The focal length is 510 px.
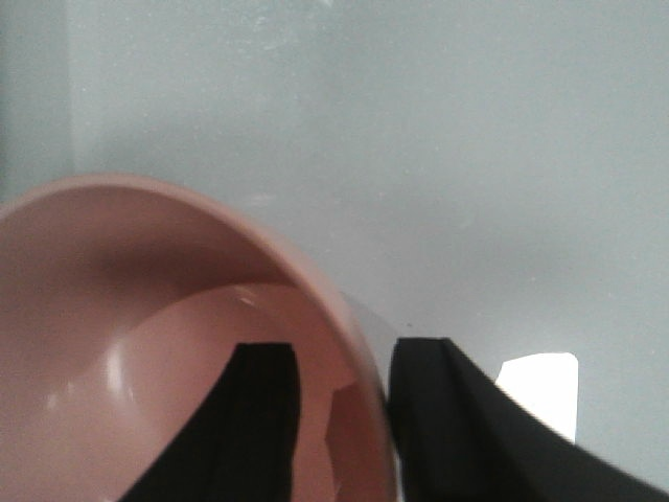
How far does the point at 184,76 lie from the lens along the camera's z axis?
0.596 ft

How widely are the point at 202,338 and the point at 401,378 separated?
3.23 inches

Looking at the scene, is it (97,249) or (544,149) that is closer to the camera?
(97,249)

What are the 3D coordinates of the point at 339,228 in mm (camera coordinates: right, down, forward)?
(3, -4, 177)

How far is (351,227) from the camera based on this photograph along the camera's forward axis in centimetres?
17.6

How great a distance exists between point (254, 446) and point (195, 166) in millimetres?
124

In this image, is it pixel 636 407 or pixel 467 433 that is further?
pixel 636 407

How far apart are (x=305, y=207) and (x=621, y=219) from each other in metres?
0.101

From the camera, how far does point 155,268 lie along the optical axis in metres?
0.152

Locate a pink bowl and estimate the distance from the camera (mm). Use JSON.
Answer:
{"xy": [158, 313], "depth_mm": 163}

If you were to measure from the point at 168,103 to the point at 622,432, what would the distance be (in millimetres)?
186

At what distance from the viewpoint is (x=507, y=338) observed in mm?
170

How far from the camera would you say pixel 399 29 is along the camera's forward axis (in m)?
0.172

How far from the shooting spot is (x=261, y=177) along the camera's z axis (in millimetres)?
179

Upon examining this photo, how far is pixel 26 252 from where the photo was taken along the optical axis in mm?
137

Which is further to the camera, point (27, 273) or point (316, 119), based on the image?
point (316, 119)

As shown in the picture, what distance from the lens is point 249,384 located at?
0.093 m

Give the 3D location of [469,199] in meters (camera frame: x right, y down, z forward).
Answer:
(0.046, -0.013, 0.170)
